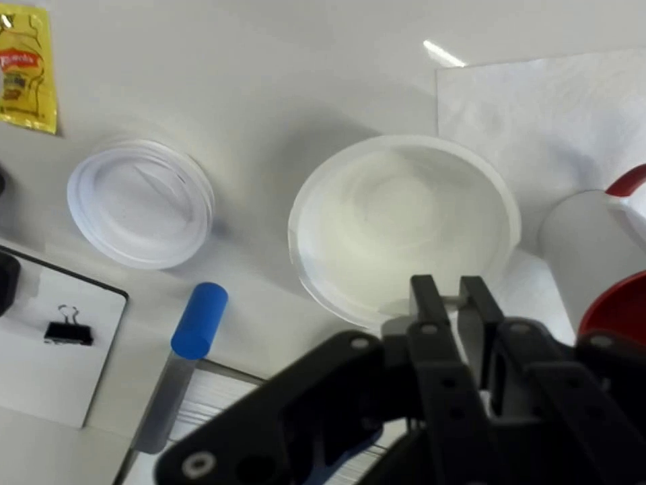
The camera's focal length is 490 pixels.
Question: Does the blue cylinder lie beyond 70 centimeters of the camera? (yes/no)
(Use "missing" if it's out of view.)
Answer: no

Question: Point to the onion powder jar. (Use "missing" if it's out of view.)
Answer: missing

